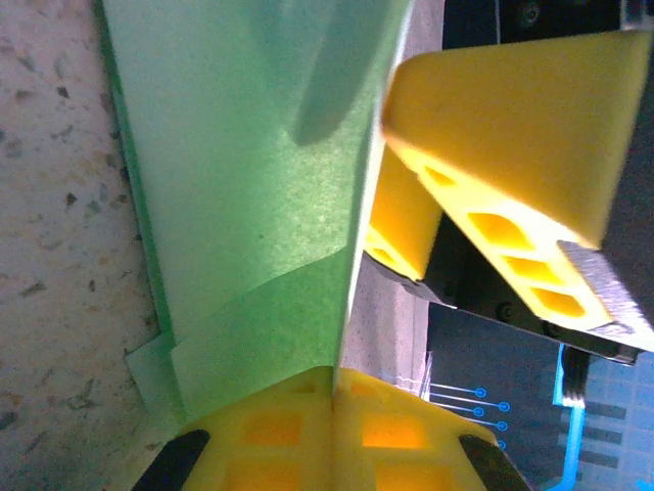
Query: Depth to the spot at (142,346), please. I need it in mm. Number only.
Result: 76
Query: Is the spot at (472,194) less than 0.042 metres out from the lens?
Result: Nope
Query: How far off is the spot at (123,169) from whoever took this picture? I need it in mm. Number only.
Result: 69
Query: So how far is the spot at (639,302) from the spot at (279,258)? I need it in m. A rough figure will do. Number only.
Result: 0.07
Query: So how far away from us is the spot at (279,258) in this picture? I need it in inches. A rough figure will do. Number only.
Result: 4
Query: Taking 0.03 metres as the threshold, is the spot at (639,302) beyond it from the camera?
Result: Yep
